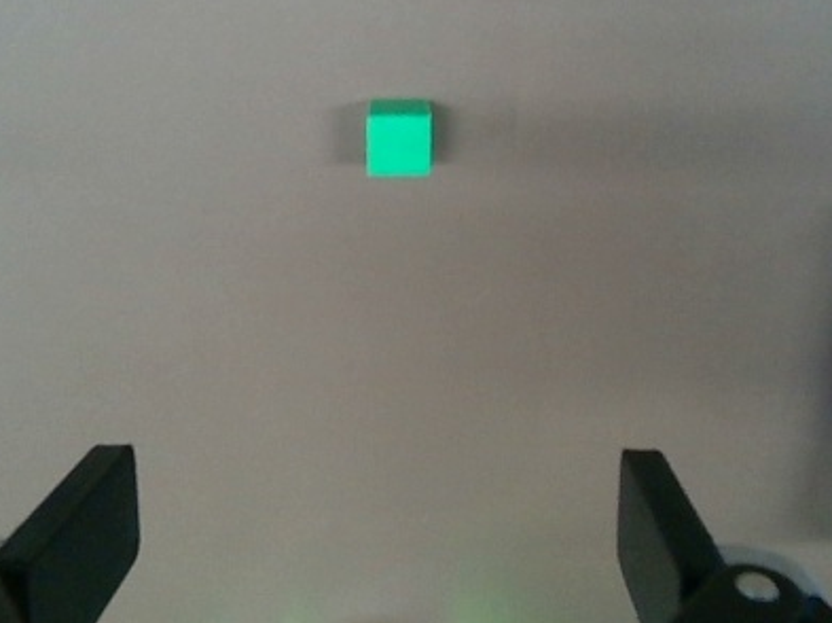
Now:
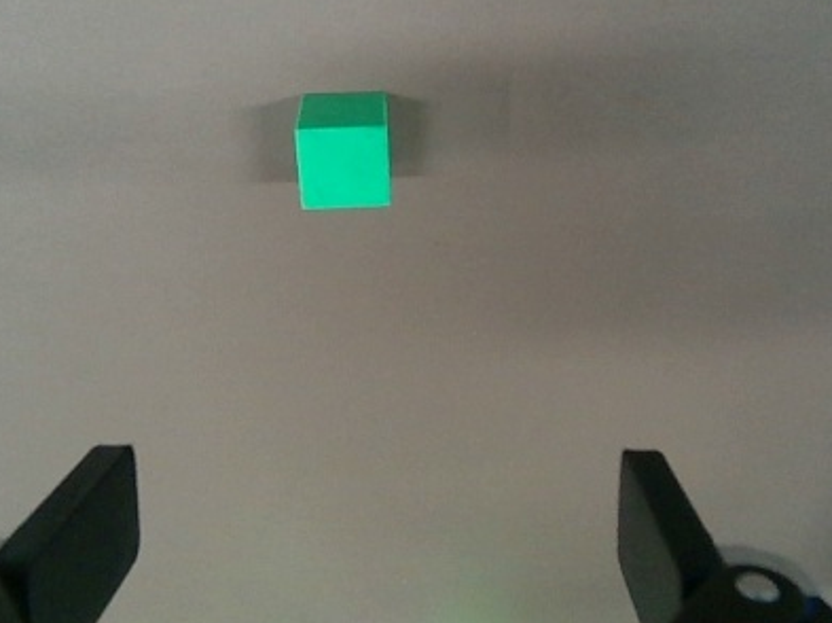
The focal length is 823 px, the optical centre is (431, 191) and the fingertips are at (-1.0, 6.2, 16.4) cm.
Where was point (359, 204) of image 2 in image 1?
[408, 173]
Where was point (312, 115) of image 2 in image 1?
[380, 108]
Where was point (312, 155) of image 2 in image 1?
[378, 135]
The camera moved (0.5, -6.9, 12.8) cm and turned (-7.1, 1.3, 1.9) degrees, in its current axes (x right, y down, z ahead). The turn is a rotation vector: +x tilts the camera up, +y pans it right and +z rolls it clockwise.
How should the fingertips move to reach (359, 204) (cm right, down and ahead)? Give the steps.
Same point in image 1: (408, 173)
Lens distortion: small
Without the rotation = (408, 173) rotated by (7.1, -1.3, -1.9) degrees = (387, 71)
Parallax in y = 71 - 204 = -133 px
Pixels from centre = 71 - 191 = -120 px
Depth = (focal length × move down - pixels from centre × move ahead) / parallax = (823 × (-6.9) - (-120) × 12.8) / (-133) = (-5678.7 - (-1536)) / (-133) = -4142.7 / (-133) = 31.1 cm
Right of the camera = (x - centre x) × depth / focal length = (359 - 431) × 31.1 / 823 = -2.7 cm
Down from the camera = (y - centre y) × depth / focal length = (204 - 191) × 31.1 / 823 = 0.5 cm
Offset = (right, down, depth) - fingertips = (-2.7, 0.5, 31.1) - (-1.0, 6.2, 16.4) = (-1.7, -5.7, 14.7) cm
Between the fingers? no
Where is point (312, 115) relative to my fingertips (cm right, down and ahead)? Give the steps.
Same point in image 1: (380, 108)
Lens distortion: small
Without the rotation = (380, 108) rotated by (7.1, -1.3, -1.9) degrees = (355, 5)
Parallax in y = 5 - 115 = -110 px
Pixels from centre = 5 - 191 = -186 px
Depth = (focal length × move down - pixels from centre × move ahead) / parallax = (823 × (-6.9) - (-186) × 12.8) / (-110) = (-5678.7 - (-2380.8)) / (-110) = -3297.9 / (-110) = 30.0 cm
Right of the camera = (x - centre x) × depth / focal length = (312 - 431) × 30.0 / 823 = -4.3 cm
Down from the camera = (y - centre y) × depth / focal length = (115 - 191) × 30.0 / 823 = -2.8 cm
Offset = (right, down, depth) - fingertips = (-4.3, -2.8, 30.0) - (-1.0, 6.2, 16.4) = (-3.3, -9.0, 13.6) cm
Between the fingers? no
